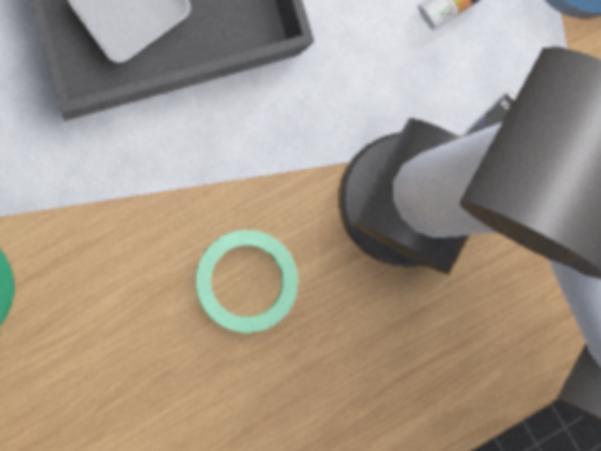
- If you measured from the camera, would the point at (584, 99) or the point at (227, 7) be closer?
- the point at (584, 99)
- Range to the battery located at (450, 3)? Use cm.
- approx. 173 cm
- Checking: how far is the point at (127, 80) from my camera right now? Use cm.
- approx. 172 cm
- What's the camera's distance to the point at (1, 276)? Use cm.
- approx. 167 cm
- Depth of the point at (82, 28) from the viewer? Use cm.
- approx. 171 cm
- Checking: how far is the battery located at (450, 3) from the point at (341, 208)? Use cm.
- approx. 24 cm
